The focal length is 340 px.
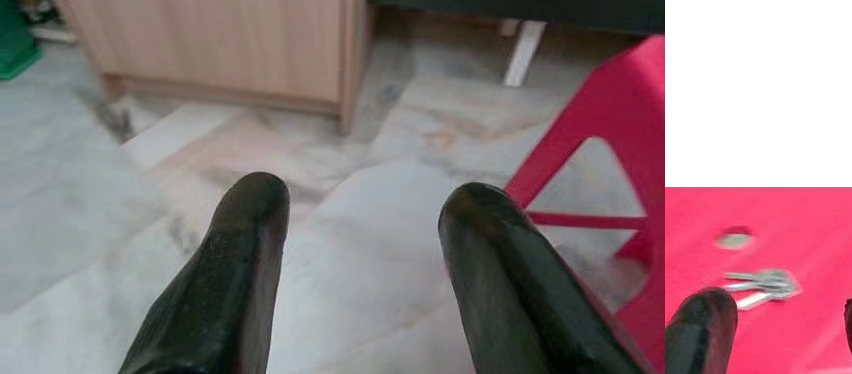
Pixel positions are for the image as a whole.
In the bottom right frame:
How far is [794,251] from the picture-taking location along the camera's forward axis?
28.0 cm

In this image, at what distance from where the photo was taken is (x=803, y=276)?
10.28 inches

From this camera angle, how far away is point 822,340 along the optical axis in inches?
8.77

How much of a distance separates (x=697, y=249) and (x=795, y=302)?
0.317 ft

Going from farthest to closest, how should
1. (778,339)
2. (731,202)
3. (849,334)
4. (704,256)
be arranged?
(731,202) > (704,256) > (778,339) > (849,334)

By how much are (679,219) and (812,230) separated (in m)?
0.12

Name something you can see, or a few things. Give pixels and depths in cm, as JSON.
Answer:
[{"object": "keys", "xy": [761, 286], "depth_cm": 25.4}]

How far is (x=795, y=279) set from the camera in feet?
0.85

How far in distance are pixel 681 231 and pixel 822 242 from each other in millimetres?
122

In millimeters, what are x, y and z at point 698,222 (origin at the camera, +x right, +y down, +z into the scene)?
(-53, -51, 311)

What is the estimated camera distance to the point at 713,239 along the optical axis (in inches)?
11.57

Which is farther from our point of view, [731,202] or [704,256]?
[731,202]

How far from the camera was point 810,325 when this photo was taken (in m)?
0.23

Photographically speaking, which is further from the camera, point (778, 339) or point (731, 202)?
point (731, 202)

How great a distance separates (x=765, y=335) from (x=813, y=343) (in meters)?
0.03

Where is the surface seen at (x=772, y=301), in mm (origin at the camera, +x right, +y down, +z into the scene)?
(10, 15, 246)

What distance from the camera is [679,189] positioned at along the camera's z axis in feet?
1.14

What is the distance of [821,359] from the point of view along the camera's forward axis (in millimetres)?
214
